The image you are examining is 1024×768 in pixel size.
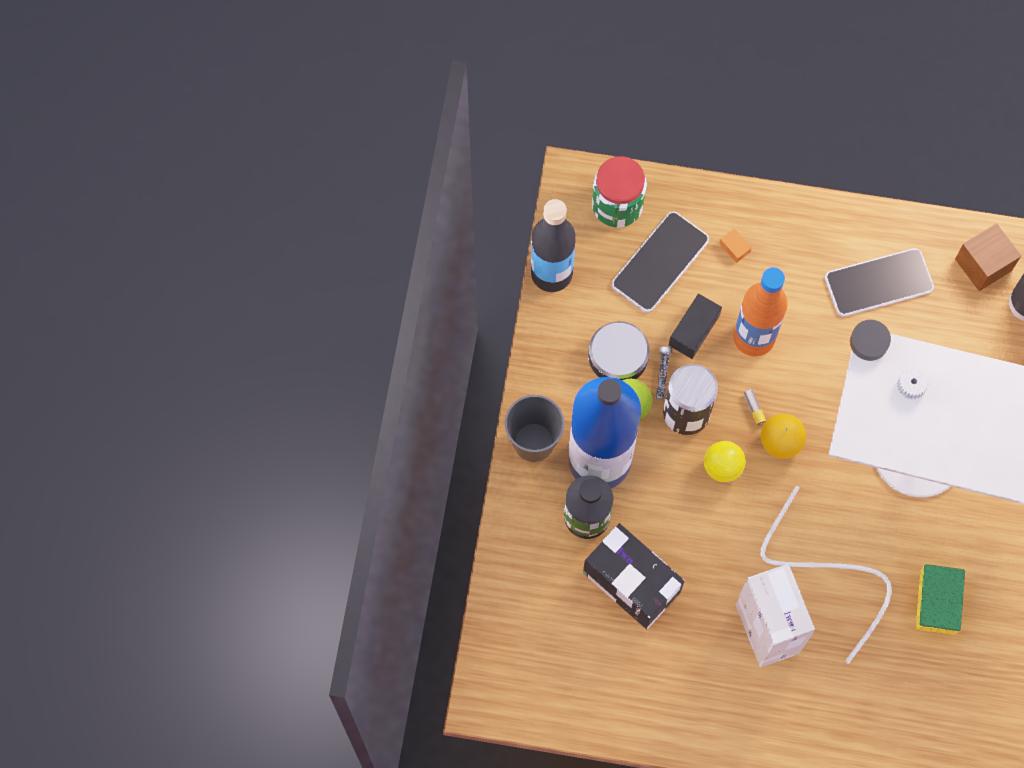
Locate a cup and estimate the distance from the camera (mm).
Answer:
(534, 426), 2988 mm

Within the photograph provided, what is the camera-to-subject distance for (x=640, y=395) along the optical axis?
295.0 centimetres

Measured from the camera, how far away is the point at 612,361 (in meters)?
2.986

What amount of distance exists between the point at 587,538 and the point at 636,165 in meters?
0.529

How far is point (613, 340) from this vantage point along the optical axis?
2.995 meters

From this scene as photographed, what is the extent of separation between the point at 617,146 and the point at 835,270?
1101 mm

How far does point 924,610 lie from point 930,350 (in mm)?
351

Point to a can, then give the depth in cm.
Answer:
[619,351], 299.0 cm

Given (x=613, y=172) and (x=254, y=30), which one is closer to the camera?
(x=613, y=172)

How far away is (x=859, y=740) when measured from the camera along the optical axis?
285.6cm

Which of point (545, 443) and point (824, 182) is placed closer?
point (545, 443)

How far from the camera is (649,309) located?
3.038 meters

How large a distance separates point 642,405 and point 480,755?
3.334 ft

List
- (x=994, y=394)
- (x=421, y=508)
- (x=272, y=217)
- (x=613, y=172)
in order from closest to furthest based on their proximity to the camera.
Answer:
(x=994, y=394) → (x=613, y=172) → (x=421, y=508) → (x=272, y=217)

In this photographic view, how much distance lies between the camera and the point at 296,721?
147.32 inches

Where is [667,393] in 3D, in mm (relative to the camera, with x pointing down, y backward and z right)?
(13, -2911, 211)

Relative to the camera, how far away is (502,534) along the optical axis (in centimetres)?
294.4

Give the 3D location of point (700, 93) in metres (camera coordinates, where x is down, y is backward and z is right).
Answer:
(-0.559, -4.121, 0.363)

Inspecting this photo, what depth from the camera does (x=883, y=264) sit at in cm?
306.0
